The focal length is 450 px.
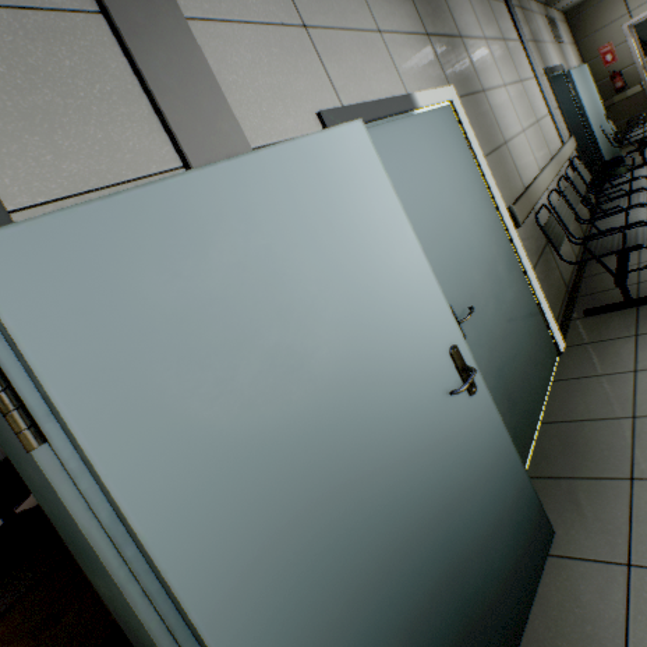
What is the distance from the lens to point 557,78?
7.63 meters

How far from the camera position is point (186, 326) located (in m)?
1.06

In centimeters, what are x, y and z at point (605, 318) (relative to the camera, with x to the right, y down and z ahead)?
(228, -5, 381)

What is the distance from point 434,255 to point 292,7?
1374 millimetres

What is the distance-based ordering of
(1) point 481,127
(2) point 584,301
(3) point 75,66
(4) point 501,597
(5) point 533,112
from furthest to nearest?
1. (5) point 533,112
2. (2) point 584,301
3. (1) point 481,127
4. (4) point 501,597
5. (3) point 75,66

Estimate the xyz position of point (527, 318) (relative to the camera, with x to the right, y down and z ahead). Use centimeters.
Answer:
(143, -4, 327)

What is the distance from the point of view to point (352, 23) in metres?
2.38

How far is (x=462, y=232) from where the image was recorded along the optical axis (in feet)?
9.08

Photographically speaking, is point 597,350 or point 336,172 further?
point 597,350

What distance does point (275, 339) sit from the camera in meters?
1.24

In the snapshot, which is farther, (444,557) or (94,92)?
(444,557)

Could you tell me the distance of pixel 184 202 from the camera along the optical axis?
3.67ft

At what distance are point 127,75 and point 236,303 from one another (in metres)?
0.76

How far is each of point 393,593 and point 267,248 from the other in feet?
3.57

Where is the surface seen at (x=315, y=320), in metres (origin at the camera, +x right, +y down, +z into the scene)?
(-0.03, -0.01, 1.37)

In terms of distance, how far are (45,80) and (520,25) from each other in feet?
21.5

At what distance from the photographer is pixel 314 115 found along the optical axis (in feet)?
6.26

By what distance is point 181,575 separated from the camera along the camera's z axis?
956 millimetres

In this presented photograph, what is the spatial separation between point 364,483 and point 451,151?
7.76 ft

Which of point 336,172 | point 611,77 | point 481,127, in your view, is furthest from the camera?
point 611,77

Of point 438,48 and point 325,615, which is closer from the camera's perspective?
point 325,615

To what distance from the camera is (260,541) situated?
1.10 meters

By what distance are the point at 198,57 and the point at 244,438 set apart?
123 cm
